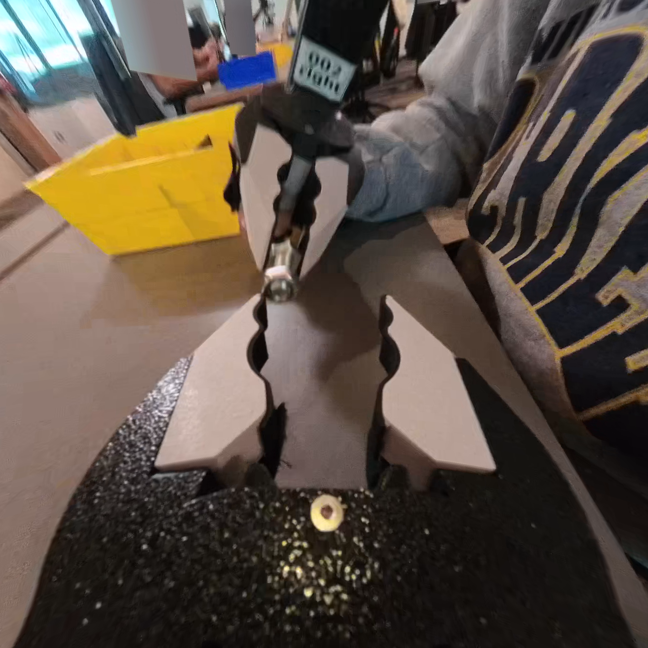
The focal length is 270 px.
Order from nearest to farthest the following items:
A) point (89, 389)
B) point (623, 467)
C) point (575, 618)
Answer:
point (575, 618), point (623, 467), point (89, 389)

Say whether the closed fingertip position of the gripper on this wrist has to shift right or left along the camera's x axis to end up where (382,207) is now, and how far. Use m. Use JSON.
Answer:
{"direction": "right", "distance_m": 0.064}

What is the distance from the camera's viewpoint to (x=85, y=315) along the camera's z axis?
11.67 inches

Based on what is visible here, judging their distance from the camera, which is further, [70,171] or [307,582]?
[70,171]

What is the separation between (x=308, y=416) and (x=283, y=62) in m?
2.26

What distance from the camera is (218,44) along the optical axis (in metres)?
1.62

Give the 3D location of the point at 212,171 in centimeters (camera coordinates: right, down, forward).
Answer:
(-11.8, -16.1, 28.7)

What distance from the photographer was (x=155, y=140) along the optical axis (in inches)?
17.35

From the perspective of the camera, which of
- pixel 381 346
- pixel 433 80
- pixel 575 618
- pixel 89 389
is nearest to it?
pixel 575 618

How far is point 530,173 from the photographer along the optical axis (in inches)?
7.60

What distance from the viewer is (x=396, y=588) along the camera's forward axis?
4.1 cm

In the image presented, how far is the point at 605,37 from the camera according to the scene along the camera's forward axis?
0.472ft

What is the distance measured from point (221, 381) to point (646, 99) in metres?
0.22

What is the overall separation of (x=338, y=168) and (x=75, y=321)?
314 mm

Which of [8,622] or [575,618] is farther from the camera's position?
[8,622]

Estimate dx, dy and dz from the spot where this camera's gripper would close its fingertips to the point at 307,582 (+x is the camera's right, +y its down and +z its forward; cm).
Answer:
(-0.3, 5.5, -11.0)

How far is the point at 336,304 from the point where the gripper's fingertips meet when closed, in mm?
90

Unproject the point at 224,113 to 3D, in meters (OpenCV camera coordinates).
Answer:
(-0.151, -0.319, 0.413)

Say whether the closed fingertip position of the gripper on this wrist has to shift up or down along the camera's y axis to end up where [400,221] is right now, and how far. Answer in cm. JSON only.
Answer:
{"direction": "up", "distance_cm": 10.4}

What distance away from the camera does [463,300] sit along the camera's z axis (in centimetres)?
21.9

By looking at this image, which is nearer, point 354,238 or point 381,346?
point 381,346

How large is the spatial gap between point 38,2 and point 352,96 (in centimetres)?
415.2

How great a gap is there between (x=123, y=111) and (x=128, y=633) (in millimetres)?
2186

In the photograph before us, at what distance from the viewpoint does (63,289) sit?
1.126 feet

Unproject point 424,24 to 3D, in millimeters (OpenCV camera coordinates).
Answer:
(1128, -3375, 3063)

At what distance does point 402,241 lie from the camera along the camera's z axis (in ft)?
0.95

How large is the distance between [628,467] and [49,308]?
21.08 inches
